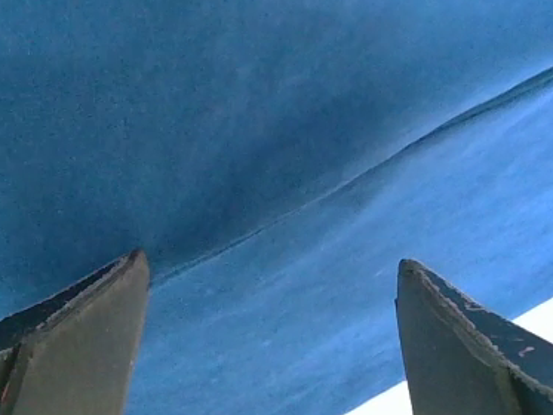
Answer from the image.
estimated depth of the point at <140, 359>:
181 millimetres.
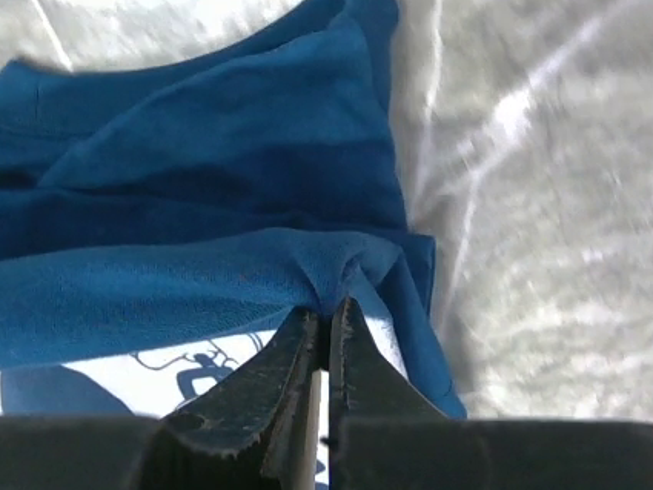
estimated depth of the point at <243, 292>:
146 millimetres.
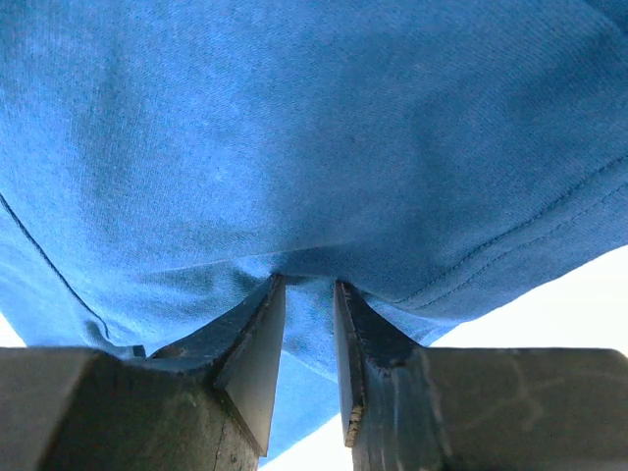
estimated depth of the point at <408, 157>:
108 millimetres.
